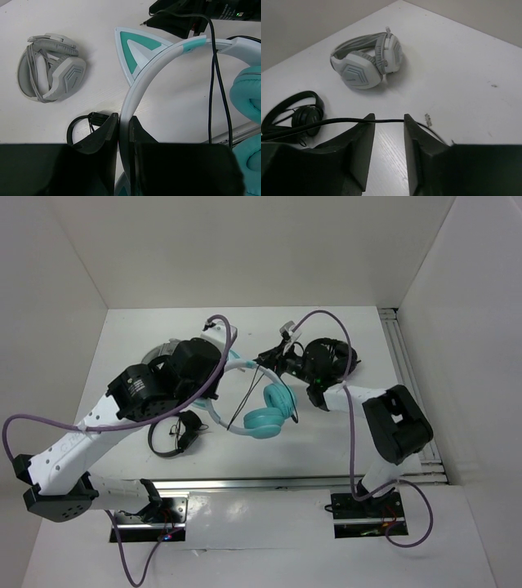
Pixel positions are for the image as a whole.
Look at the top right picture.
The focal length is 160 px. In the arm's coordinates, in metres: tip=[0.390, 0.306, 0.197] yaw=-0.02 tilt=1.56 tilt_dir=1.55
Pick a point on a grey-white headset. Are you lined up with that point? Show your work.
Grey-white headset: pixel (366, 61)
Spot straight below the gripper: (411, 170)
Gap right in the image: about -0.076 m
Gap up in the image: about 0.207 m
Image right, in the arm's axes = (cos(yaw), sin(yaw)) = (cos(-0.02), sin(-0.02)) = (1.000, -0.020)
Image up, in the arm's axes = (-sin(yaw), cos(yaw)) = (0.020, 1.000)
Move = gap right * image right + gap up * image up = -0.076 * (1.000, -0.020) + 0.207 * (0.020, 1.000) = (-0.072, 0.209) m
Target = tip + move = (0.390, 0.306) + (-0.072, 0.209) = (0.318, 0.515) m
Distance to move = sqrt((-0.072)^2 + 0.209^2) = 0.221 m
Lined up (within 0.02 m)? 0.221 >= 0.02, so no
